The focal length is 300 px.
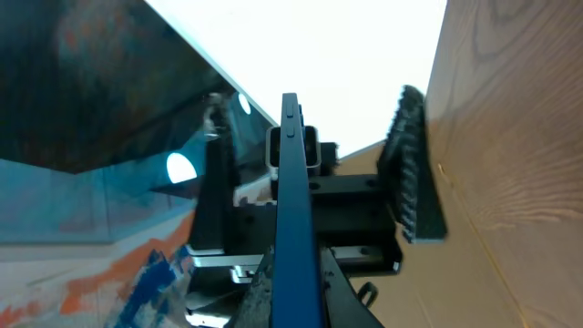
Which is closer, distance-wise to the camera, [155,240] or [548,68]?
[548,68]

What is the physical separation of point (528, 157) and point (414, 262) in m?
0.542

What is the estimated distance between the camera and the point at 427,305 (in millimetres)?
836

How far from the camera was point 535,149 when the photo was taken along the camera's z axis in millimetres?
398

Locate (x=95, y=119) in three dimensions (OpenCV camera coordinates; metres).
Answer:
(-0.936, -0.207, 1.418)

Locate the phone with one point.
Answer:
(291,183)

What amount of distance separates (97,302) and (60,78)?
1009 millimetres

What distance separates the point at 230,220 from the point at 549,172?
440 millimetres

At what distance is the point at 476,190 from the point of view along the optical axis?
26.80 inches

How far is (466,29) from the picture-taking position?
0.431m

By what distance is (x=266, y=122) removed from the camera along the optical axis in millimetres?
752

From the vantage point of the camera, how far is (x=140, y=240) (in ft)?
3.838

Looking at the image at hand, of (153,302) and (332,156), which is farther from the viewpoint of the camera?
(153,302)

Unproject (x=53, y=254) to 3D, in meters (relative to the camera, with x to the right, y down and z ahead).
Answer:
(-0.865, 0.338, 1.074)

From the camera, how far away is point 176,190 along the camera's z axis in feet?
3.199

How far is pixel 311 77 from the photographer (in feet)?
1.755

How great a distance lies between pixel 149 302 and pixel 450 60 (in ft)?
3.983
